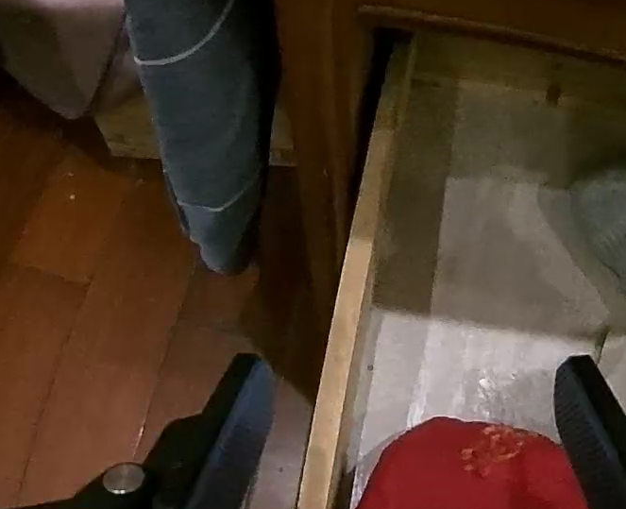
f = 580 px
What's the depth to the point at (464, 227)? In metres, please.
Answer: Close to 0.318 m.
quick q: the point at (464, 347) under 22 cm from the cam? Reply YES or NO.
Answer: NO.
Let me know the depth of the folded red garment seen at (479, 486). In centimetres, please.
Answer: Estimated at 20.9 cm.
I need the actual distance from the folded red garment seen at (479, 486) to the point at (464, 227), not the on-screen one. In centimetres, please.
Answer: Looks like 15.4 cm.
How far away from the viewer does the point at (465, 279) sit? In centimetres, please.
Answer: The depth is 30.5 cm.
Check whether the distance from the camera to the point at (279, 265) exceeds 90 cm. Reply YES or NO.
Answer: NO.
